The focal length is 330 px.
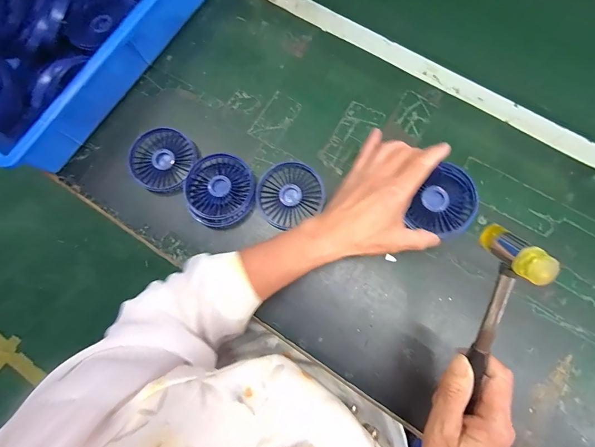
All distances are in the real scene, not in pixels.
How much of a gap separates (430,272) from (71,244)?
1.20 meters

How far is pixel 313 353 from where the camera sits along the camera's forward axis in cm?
40.1

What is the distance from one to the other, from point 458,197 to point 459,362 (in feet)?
0.57

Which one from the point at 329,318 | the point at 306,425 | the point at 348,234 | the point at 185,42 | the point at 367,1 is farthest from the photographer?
the point at 367,1

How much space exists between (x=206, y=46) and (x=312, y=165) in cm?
24.3

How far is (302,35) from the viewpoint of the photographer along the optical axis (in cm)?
46.5

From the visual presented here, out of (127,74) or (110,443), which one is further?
(127,74)

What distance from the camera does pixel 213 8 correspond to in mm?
483

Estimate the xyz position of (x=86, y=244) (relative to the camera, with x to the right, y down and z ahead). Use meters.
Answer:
(-0.746, 0.071, 1.166)

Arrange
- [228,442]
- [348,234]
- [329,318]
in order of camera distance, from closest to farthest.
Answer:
[228,442]
[348,234]
[329,318]

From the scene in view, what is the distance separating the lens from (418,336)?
401 mm

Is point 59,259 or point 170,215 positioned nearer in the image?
point 170,215

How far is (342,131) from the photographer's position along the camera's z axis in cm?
44.6

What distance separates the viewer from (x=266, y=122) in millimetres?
451

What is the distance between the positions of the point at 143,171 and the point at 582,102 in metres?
0.87

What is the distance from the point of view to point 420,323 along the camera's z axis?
15.86 inches

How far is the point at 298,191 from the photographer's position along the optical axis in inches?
16.76

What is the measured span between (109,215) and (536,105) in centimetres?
89.6

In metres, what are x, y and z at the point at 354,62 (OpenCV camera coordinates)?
(0.082, -0.233, 0.458)

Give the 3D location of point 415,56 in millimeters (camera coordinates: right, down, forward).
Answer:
(176, -248, 470)

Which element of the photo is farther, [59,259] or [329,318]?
[59,259]

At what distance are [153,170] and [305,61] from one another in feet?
0.86

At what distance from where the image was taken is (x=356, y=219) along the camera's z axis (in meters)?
0.33
